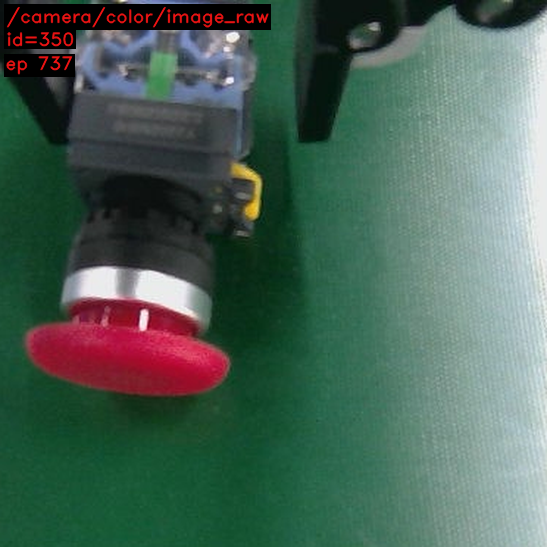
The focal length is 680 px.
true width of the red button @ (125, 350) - 1.8 centimeters
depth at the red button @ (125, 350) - 12.8 centimeters
